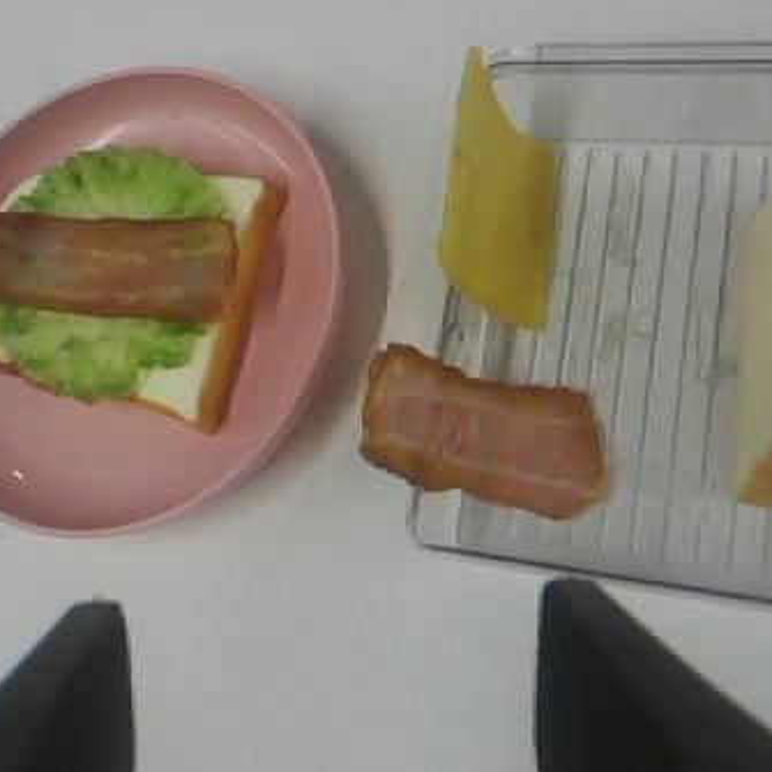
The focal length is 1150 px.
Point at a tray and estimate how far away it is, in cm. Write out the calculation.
Location: (674, 137)
Opposite edges: (616, 578), (651, 47)
Size in the image = √((651 − 616)² + (578 − 47)²) = 532 px
Real size ≈ 19.3 cm
Depth = focal length × real size / size in the image = 1150 × 19.3 / 532 = 41.7 cm
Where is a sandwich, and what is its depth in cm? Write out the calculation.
Location: (111, 277)
Opposite edges: (80, 399), (149, 148)
Size in the image = √((149 − 80)² + (399 − 148)²) = 260 px
Real size ≈ 11.5 cm
Depth = focal length × real size / size in the image = 1150 × 11.5 / 260 = 50.9 cm
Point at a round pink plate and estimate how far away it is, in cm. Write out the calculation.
Location: (65, 466)
Opposite edges: (26, 521), (224, 79)
Size in the image = √((224 − 26)² + (521 − 79)²) = 484 px
Real size ≈ 20.5 cm
Depth = focal length × real size / size in the image = 1150 × 20.5 / 484 = 48.7 cm
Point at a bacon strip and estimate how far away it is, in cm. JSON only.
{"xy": [510, 443], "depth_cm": 41.3}
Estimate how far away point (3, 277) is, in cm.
49.9
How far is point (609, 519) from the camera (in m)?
0.423
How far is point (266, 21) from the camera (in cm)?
53.7
